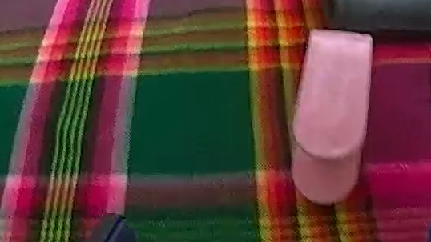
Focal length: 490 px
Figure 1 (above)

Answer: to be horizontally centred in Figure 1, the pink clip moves left.
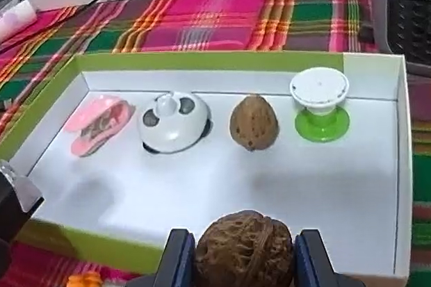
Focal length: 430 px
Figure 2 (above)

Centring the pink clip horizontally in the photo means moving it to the right.
